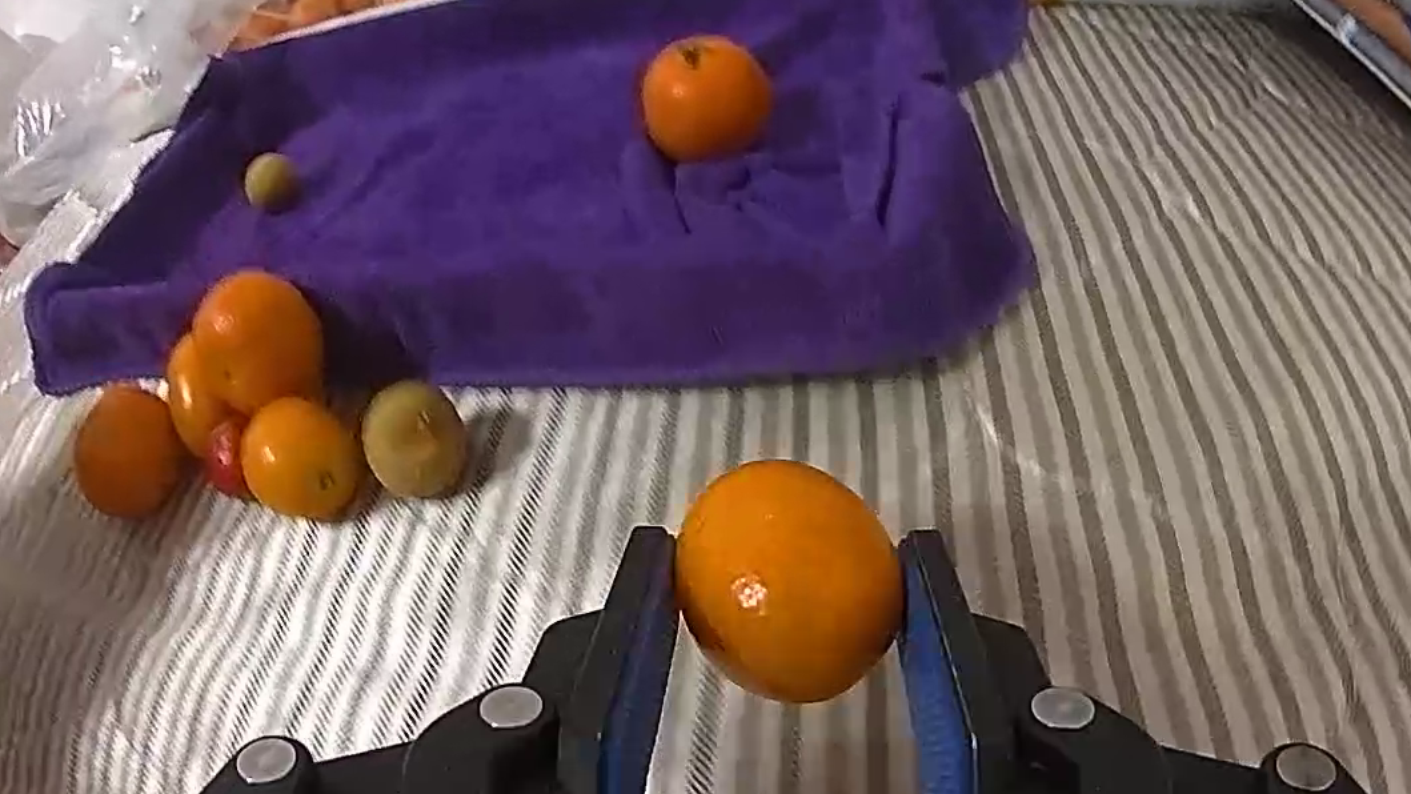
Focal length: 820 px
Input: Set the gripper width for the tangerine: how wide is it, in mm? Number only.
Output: 42
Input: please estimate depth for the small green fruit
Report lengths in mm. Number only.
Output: 287
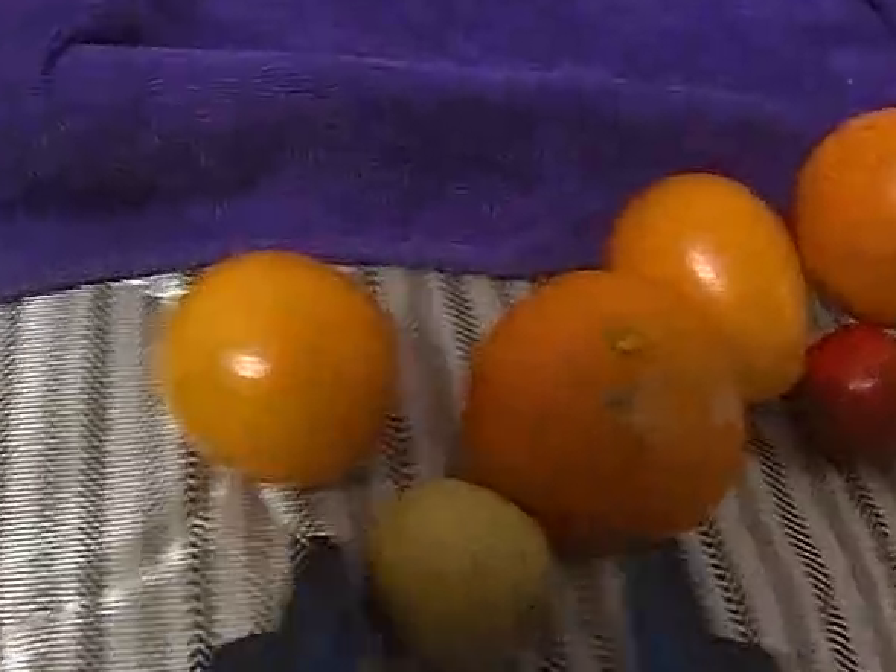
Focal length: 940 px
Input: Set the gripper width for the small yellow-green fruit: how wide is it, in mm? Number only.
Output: 26
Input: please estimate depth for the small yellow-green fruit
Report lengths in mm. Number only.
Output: 111
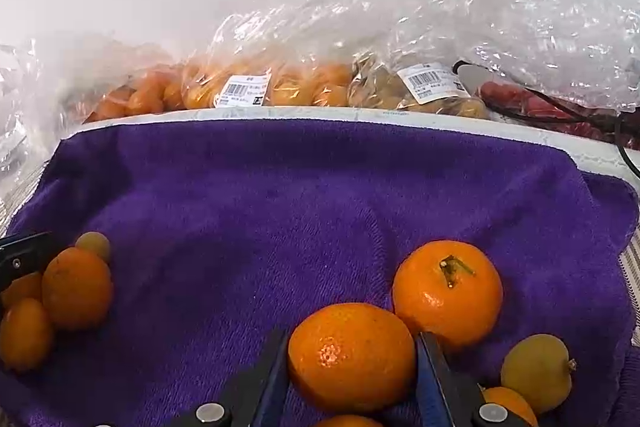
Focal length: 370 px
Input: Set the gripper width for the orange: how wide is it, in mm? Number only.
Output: 38
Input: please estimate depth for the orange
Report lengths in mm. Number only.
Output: 100
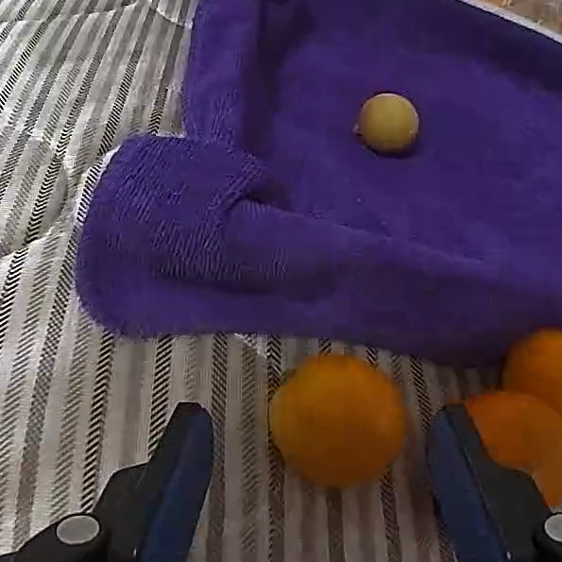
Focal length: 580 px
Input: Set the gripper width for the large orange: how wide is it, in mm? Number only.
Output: 34
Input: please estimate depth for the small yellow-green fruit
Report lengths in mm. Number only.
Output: 224
